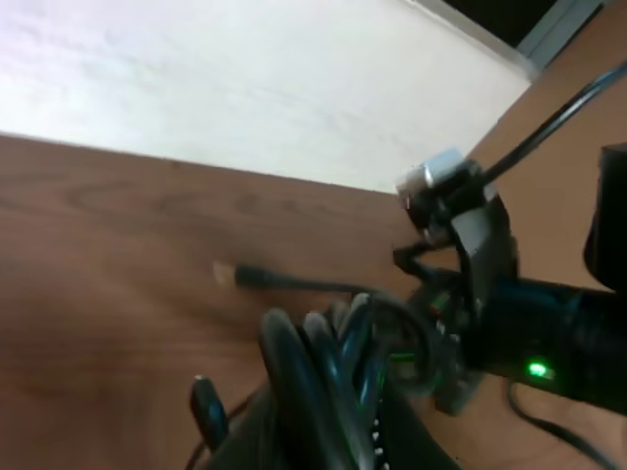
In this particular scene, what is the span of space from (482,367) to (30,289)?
1.380ft

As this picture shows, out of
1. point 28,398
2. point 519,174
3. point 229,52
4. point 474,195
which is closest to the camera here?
point 474,195

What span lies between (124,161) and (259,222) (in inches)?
8.35

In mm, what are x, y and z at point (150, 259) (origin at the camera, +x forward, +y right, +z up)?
(523, -197, -29)

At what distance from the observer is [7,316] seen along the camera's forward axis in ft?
1.30

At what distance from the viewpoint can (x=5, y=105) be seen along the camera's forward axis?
52.0 centimetres

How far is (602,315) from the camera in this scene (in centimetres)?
18.5

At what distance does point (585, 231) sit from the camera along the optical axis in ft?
2.61

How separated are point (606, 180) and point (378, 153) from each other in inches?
28.03

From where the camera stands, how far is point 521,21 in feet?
2.78

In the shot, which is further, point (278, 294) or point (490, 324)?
point (278, 294)

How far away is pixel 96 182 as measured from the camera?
1.851 feet

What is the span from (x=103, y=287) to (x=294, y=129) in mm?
406

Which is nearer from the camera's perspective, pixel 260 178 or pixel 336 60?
pixel 336 60

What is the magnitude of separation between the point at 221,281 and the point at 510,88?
734 millimetres

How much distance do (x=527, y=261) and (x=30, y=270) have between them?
864mm

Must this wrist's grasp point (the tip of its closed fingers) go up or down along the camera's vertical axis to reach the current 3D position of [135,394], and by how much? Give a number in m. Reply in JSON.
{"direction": "down", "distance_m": 0.117}

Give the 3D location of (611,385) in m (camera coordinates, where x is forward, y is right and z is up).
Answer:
(0.177, 0.130, -0.066)

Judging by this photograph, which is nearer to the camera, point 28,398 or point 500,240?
point 500,240

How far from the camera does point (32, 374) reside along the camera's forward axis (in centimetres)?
37.5

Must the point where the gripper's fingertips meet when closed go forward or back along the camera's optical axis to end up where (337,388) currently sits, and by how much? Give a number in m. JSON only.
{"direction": "back", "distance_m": 0.023}

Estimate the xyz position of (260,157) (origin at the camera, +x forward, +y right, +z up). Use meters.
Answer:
(0.747, -0.092, 0.136)

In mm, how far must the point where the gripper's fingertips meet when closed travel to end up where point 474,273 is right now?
139

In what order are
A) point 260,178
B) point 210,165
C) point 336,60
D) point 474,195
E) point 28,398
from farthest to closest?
point 260,178, point 210,165, point 336,60, point 28,398, point 474,195

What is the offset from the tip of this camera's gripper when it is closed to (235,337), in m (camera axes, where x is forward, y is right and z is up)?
(0.410, -0.095, -0.087)

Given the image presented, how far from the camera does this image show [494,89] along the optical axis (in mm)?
865

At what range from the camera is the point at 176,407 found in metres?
0.42
